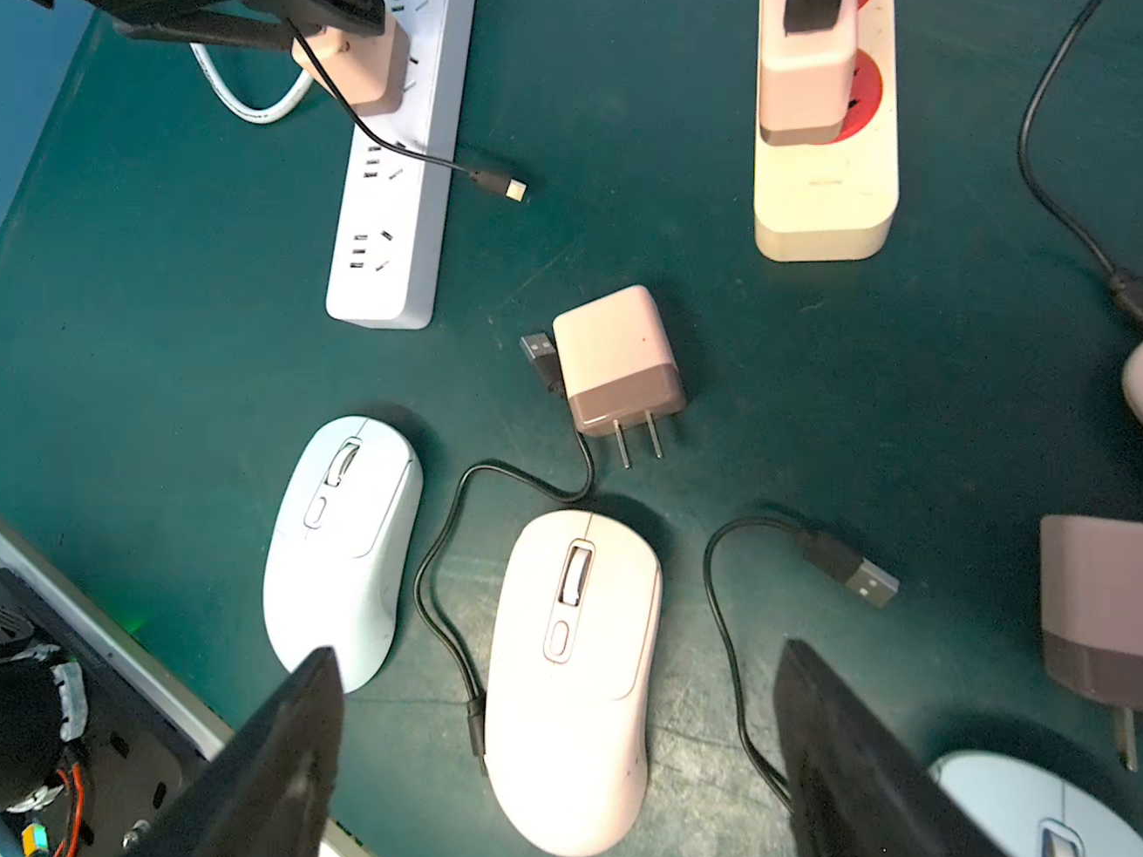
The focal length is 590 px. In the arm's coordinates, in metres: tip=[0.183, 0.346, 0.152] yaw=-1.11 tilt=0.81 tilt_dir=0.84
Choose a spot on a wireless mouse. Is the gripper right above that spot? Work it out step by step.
Wireless mouse: at (582, 577)
Going straight down, the gripper lands at: (680, 607)
Offset right in the image ≈ -0.029 m
Offset up in the image ≈ 0.011 m
Image right, in the arm's axes = (cos(yaw), sin(yaw)) = (cos(-1.11), sin(-1.11)) = (0.445, -0.896)
Image up, in the arm's axes = (-sin(yaw), cos(yaw)) = (0.896, 0.445)
Move = offset right × image right + offset up × image up = -0.029 × (0.445, -0.896) + 0.011 × (0.896, 0.445) = (-0.003, 0.031) m
Goal = tip + move = (0.183, 0.346) + (-0.003, 0.031) = (0.180, 0.377) m
Length of the move = √((-0.003)² + 0.031²) = 0.031 m
Lined up (within 0.02 m)? 0.031 ≥ 0.02, so no
